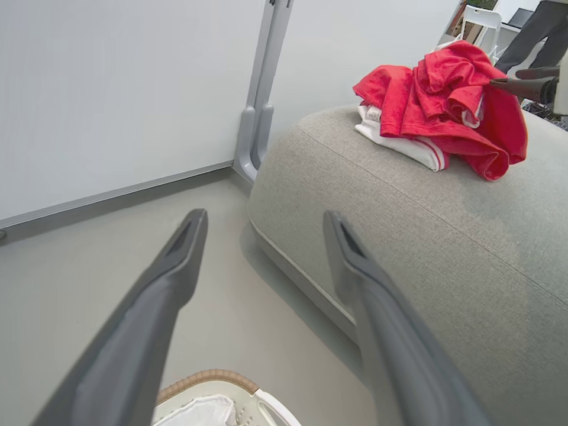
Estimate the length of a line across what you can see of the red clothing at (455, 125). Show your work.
Physical size ≈ 18.7 cm
Edge pixels: (418, 64), (487, 179)
Size in pixels = √((487 − 418)² + (179 − 64)²) = 134 px
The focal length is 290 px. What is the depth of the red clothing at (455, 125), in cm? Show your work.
Depth = focal length × physical size / size in pixels = 290 × 18.7 / 134 = 40.5 cm
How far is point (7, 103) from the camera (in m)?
0.407
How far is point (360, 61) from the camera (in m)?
0.937
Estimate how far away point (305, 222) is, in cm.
46.8
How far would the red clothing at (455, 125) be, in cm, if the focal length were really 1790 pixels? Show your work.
Depth = focal length × physical size / size in pixels = 1790 × 18.7 / 134 = 249.8 cm
